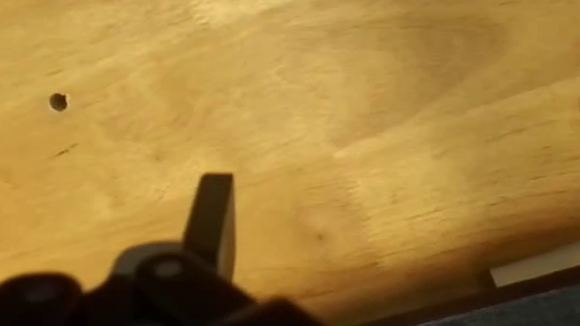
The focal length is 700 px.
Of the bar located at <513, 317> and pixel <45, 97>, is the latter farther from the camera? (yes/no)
yes
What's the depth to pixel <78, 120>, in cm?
35.8 cm
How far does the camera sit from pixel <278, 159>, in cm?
35.2 cm
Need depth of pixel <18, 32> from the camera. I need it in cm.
34.3 cm
